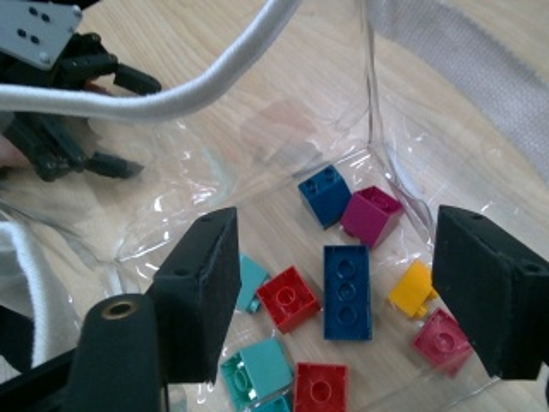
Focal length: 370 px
The distance between the camera and the spot at (465, 33) comes out to 5.8 inches.
The distance of the spot at (357, 309) from the spot at (168, 54) is about 12.9 inches.
The camera is separated from the spot at (357, 309) by 9.8 inches.
Going straight from the spot at (301, 224) to the spot at (163, 285) covers 8.9 inches.
The real-world distance between the spot at (465, 33) and the spot at (19, 62) is approximately 11.7 inches.
The camera sees the spot at (301, 224) at a depth of 11.7 inches.
The camera depth at the spot at (163, 285) is 2.9 inches.
